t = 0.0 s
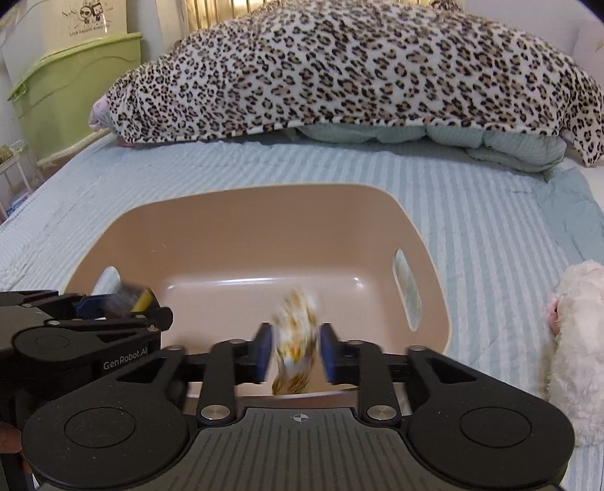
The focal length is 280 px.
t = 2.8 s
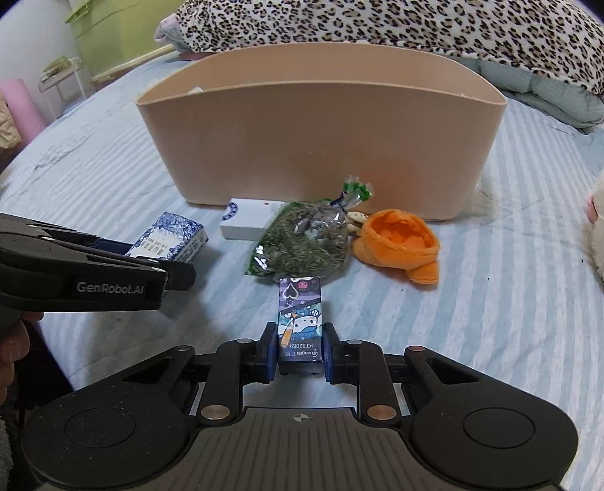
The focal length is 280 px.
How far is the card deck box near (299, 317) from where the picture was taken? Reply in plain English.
The depth is 12.8 cm.
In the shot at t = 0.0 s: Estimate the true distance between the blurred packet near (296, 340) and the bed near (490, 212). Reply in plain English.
They're about 42.4 cm apart.
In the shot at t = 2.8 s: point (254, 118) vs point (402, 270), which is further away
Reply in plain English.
That's point (402, 270).
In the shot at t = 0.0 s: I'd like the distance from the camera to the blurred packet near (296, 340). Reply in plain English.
12.2 cm.
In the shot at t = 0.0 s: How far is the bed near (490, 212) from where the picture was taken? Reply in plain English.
38.2 cm, roughly.
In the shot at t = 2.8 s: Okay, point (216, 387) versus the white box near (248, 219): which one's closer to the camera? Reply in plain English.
Should be point (216, 387).
